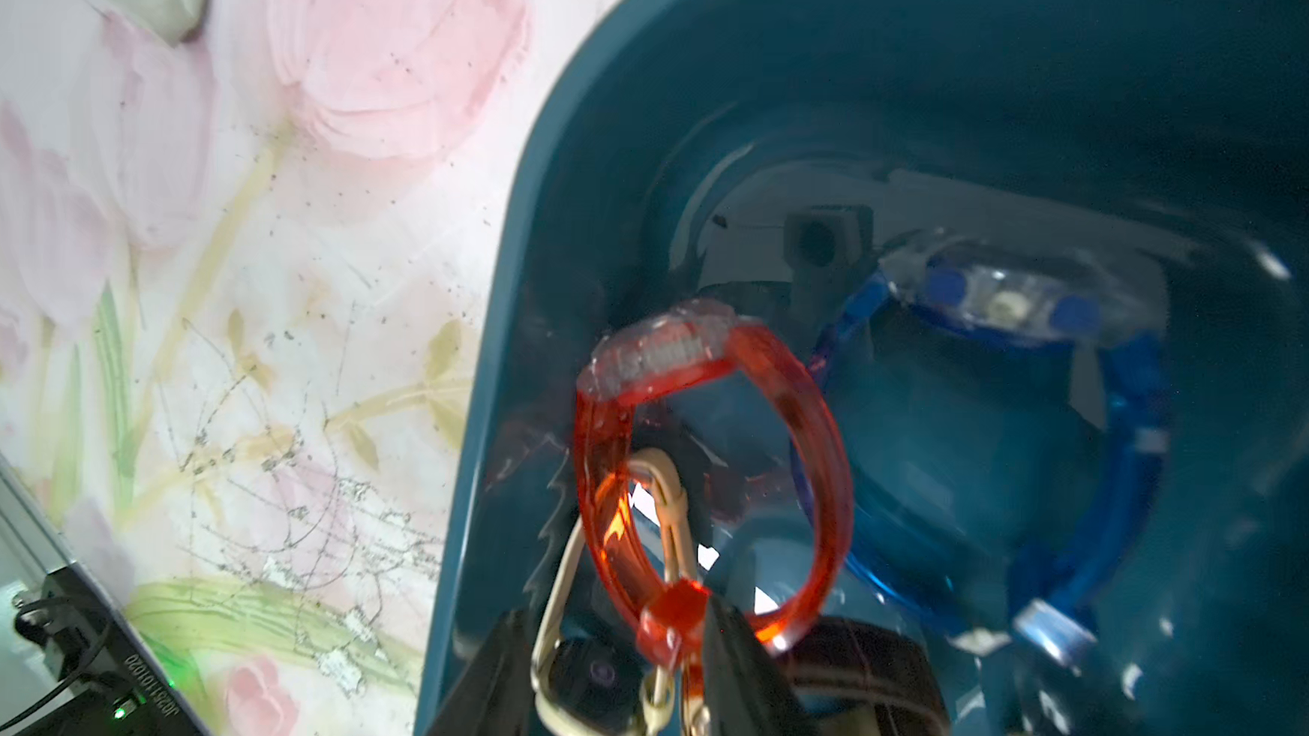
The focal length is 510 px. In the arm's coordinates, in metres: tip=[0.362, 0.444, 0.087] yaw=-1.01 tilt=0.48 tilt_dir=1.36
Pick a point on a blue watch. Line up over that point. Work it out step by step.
Blue watch: at (989, 298)
Spot straight below the gripper: (672, 525)
Offset right in the image ≈ 0.060 m
Offset up in the image ≈ 0.060 m
Image right, in the arm's axes = (cos(yaw), sin(yaw)) = (cos(-1.01), sin(-1.01)) = (0.532, -0.847)
Image up, in the arm's axes = (-sin(yaw), cos(yaw)) = (0.847, 0.532)
Move = offset right × image right + offset up × image up = 0.060 × (0.532, -0.847) + 0.060 × (0.847, 0.532) = (0.083, -0.019) m
Target = tip + move = (0.362, 0.444) + (0.083, -0.019) = (0.445, 0.425) m
Length of the move = √(0.083² + (-0.019)²) = 0.085 m
Already lined up (within 0.02 m)? 0.085 ≥ 0.02, so no
